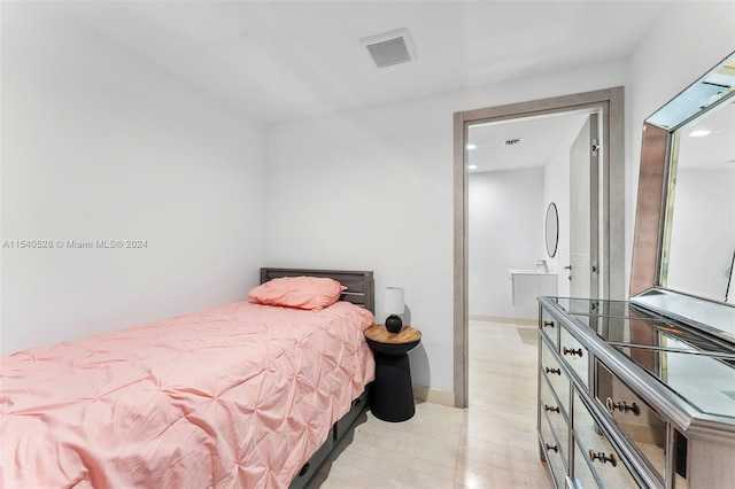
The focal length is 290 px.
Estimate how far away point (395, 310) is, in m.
2.230
